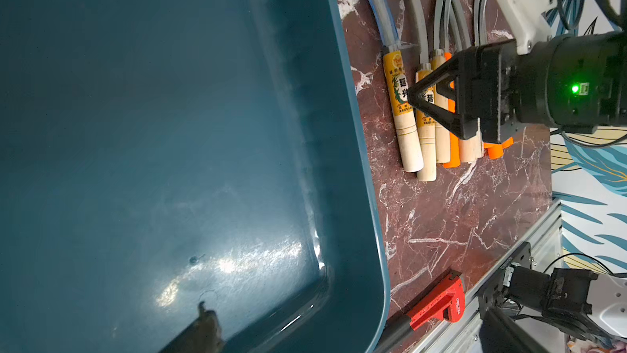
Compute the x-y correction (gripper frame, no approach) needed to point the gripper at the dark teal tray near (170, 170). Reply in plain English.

12 cm to the left and 0 cm up in the gripper's frame.

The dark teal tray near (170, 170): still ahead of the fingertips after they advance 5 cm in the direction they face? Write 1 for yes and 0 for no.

1

